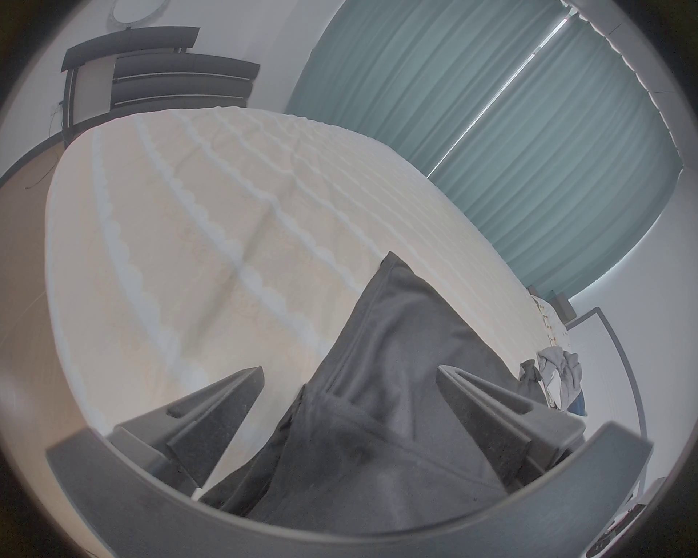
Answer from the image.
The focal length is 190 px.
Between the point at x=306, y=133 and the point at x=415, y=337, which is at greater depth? The point at x=306, y=133
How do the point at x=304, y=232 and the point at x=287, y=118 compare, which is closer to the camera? The point at x=304, y=232
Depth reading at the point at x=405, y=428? 12.7 cm
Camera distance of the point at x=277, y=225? 18.6 cm
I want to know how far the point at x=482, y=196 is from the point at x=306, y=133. 142.1 cm
